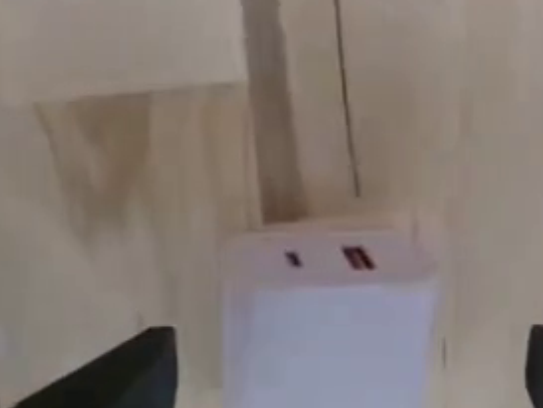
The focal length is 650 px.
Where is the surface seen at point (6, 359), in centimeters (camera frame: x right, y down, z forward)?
(-5.9, 3.5, 14.3)

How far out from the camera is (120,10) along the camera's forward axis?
0.398 ft

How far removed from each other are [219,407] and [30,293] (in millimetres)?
52

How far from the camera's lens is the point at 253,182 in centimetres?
13.6

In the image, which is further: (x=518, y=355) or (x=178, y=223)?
(x=518, y=355)

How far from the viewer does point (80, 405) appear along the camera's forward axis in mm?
73

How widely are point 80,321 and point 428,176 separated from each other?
8.3 centimetres

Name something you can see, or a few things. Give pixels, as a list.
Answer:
- white charger [333,357]

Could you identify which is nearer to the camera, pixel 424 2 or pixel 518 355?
pixel 424 2

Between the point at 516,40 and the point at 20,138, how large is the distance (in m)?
0.102

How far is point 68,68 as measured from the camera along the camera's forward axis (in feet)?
0.405

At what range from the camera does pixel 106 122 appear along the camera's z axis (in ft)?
0.420

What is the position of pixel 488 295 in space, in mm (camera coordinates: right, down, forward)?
(53, 22, 155)

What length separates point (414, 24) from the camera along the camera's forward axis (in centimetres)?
12.9

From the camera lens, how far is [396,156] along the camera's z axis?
0.139m

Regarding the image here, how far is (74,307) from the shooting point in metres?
0.141
